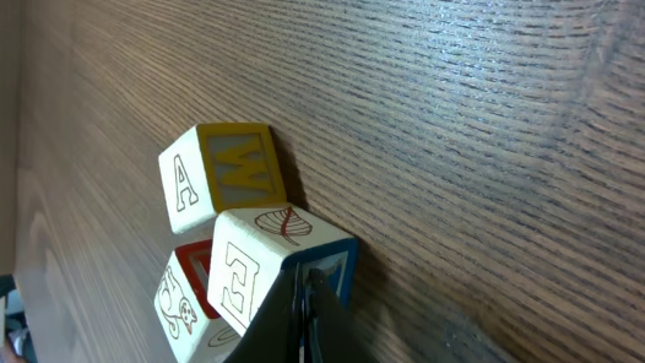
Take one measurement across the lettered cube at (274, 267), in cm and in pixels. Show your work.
Real size ≈ 4.2 cm
Edges: (212, 274), (355, 259)
Size in pixels = √((355 - 212)² + (274 - 259)²) = 144 px
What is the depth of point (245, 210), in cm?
11.9
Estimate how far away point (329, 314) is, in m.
0.069
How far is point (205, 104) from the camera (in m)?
0.178
